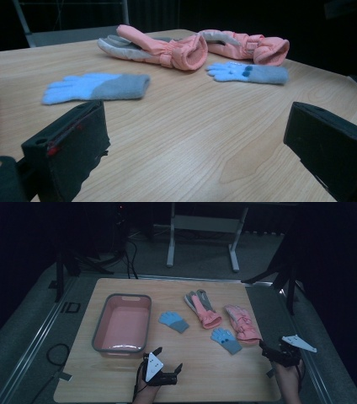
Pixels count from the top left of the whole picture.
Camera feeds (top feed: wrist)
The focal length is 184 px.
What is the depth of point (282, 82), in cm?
29.5
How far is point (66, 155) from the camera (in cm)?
6.0
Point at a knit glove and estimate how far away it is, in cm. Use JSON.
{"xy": [97, 88], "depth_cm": 24.5}
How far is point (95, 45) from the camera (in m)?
0.435
